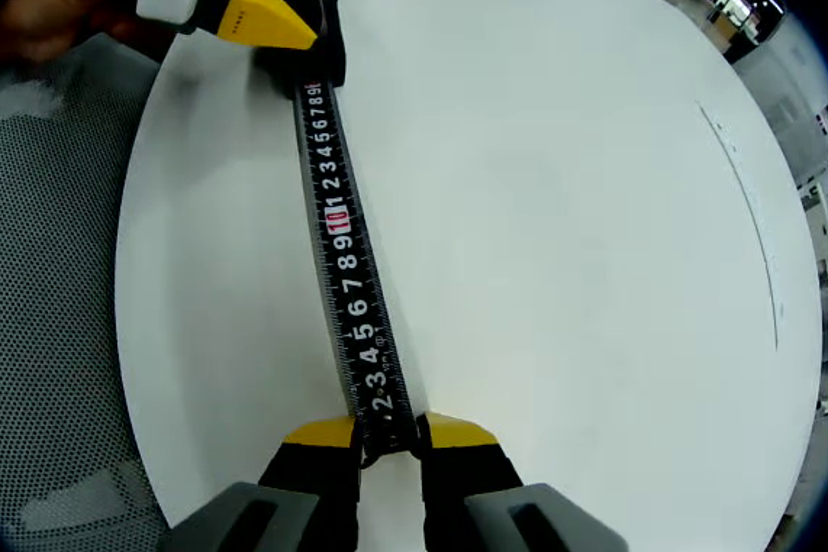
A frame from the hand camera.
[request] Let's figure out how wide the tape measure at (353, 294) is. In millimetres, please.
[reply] It's about 23 millimetres across.
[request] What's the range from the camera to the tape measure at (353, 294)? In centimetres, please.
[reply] Looks like 12.2 centimetres.
